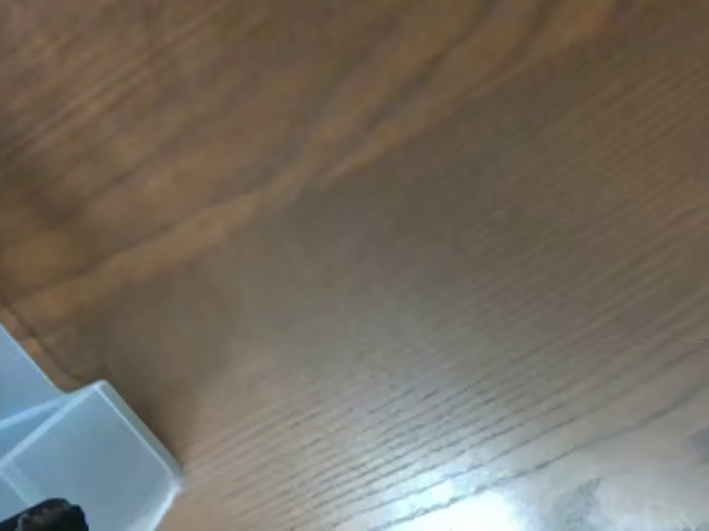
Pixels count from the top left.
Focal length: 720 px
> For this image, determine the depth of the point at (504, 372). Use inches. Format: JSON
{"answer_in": 12.7}
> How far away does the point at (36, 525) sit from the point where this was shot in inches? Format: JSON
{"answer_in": 3.6}
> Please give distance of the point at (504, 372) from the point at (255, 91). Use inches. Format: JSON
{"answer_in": 6.6}
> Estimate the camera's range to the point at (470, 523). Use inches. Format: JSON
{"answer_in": 13.2}
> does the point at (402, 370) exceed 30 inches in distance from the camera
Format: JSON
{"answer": false}
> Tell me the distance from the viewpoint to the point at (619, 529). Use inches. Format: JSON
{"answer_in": 12.7}
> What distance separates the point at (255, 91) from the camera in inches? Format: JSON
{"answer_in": 12.8}
